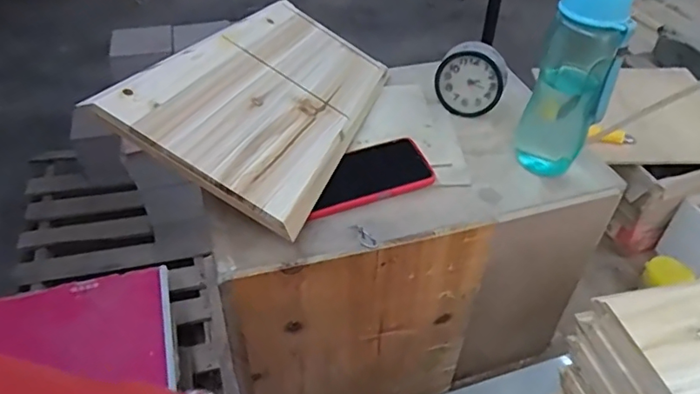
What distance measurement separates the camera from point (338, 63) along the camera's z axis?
72.5 centimetres

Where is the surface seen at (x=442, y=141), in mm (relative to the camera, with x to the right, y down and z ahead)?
(120, -72, 686)

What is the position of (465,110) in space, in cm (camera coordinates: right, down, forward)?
(16.2, -12.2, 73.8)

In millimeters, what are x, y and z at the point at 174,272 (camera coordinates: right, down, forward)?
(-560, 241, 1748)

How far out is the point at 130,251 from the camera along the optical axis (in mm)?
1864

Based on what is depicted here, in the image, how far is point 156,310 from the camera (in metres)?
1.289

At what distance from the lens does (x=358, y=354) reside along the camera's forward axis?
26.58 inches

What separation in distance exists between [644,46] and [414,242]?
69.17 inches

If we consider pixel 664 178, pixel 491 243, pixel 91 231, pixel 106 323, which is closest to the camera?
pixel 491 243

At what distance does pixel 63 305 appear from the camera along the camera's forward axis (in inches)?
49.24

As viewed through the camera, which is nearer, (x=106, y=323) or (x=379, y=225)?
(x=379, y=225)

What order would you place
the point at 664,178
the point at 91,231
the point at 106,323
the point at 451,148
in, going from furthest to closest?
the point at 91,231 > the point at 106,323 > the point at 664,178 > the point at 451,148

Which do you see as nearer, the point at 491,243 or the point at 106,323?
the point at 491,243

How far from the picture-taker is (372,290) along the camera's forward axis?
0.587 m

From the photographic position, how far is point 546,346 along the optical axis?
880 mm

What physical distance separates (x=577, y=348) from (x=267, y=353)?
0.350 metres

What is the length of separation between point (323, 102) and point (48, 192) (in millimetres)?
1795

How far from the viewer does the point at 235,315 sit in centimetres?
56.1

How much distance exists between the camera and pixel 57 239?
187.7 centimetres

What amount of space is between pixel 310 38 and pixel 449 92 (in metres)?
0.205

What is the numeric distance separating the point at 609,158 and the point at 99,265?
157.8 centimetres

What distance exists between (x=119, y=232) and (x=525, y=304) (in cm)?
156.5

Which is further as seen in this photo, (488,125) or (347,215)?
(488,125)
